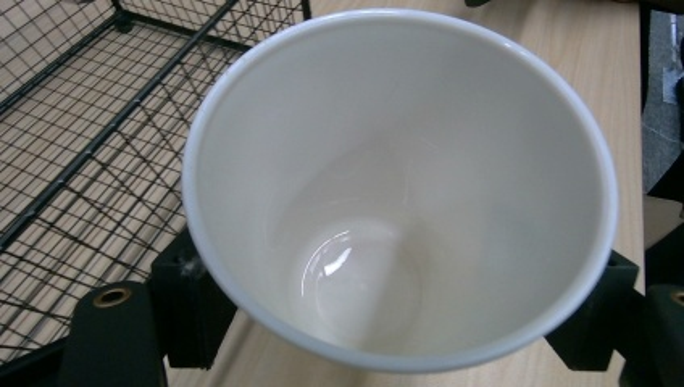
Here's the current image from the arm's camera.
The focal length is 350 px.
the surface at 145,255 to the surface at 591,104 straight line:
333 mm
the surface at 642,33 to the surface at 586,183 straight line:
412 mm
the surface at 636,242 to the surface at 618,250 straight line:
14 mm
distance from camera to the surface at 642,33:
337 mm
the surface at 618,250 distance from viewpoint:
211 mm
